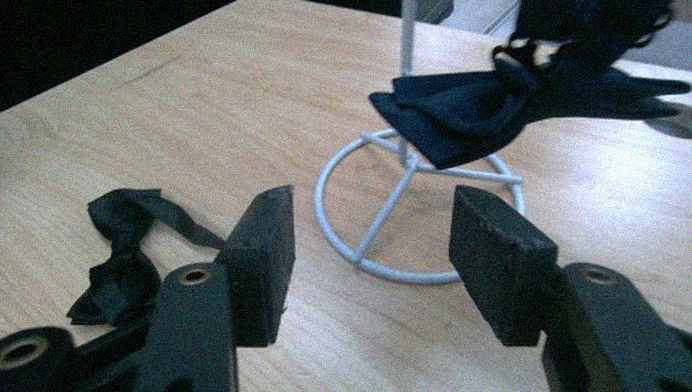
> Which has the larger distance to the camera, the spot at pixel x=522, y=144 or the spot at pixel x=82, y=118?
That would be the spot at pixel x=82, y=118.
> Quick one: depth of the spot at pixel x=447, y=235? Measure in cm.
Looks like 21.7 cm.
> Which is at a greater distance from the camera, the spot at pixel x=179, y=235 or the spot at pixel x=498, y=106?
The spot at pixel x=179, y=235 is further away.
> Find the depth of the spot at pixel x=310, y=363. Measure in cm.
Maybe 17.4 cm.
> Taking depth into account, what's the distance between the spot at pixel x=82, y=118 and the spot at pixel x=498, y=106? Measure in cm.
The distance is about 38.5 cm.
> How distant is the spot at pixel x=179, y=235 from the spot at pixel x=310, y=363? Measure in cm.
It's about 12.3 cm.
